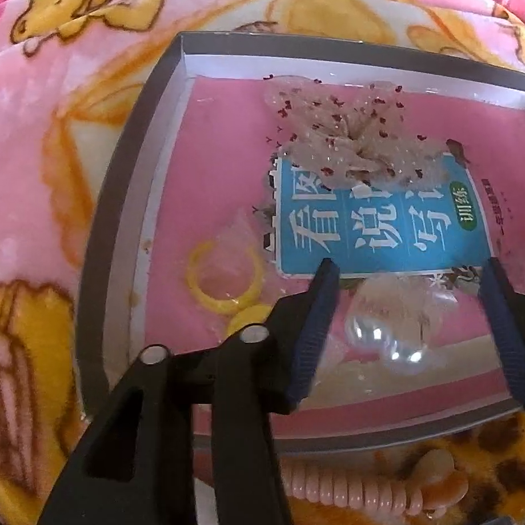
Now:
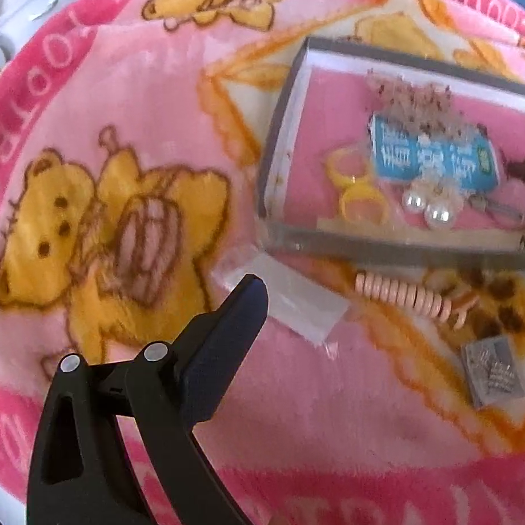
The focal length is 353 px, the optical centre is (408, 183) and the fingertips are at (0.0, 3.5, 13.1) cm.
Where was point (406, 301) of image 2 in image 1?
[350, 503]
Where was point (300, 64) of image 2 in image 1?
[167, 78]
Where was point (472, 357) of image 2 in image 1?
out of view
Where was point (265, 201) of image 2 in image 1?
[106, 345]
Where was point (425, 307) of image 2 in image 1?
[382, 505]
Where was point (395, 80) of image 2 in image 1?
[311, 86]
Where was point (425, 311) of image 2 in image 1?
[383, 508]
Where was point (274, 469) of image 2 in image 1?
out of view
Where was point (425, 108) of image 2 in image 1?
[361, 132]
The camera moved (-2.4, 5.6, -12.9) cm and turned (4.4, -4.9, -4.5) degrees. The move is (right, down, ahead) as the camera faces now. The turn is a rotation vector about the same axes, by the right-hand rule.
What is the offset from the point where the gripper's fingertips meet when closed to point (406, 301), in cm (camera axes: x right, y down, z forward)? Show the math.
Match in image 1: (350, 503)
Lens distortion: too large to triangulate
Depth: about 21.6 cm
Right of the camera: about -0.1 cm
Down from the camera: about 7.5 cm
Offset = (right, down, depth) - fingertips = (-0.1, 7.5, 21.6) - (0.0, 3.5, 13.1) = (-0.1, 4.0, 8.5) cm
Between the fingers? no
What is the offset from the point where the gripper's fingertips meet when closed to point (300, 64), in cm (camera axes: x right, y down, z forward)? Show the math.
Match in image 1: (167, 78)
Lens distortion: too large to triangulate
Depth: about 32.3 cm
Right of the camera: about -10.7 cm
Down from the camera: about -11.7 cm
Offset = (right, down, depth) - fingertips = (-10.7, -11.7, 32.3) - (0.0, 3.5, 13.1) = (-10.7, -15.2, 19.2) cm
Between the fingers? no
